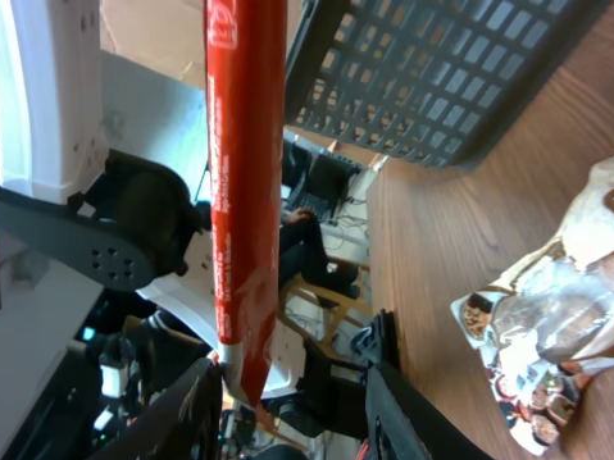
Prompt: Operator question: is the snack packet near x=592, y=301 on the right of the gripper?
Response: yes

Prompt: How far away along the pointing direction is the snack packet near x=592, y=301 from the gripper fingertips? [millimeters] Number only.
Response: 165

